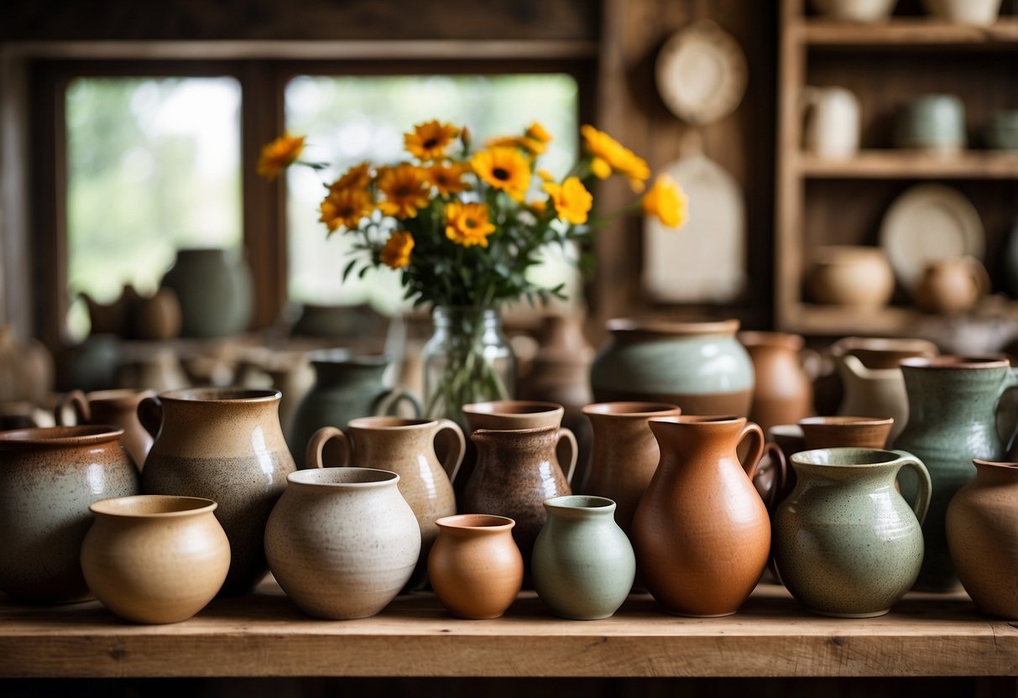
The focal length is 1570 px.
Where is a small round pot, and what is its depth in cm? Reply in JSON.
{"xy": [154, 557], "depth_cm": 127.9}
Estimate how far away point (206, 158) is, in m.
3.57
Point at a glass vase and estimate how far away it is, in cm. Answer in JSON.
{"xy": [467, 362], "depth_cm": 163.4}
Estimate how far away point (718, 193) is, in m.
3.34
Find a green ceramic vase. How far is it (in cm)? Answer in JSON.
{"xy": [582, 559], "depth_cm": 131.2}
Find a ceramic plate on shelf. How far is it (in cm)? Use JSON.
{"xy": [930, 230], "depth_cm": 337.9}
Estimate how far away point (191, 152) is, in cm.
357.6
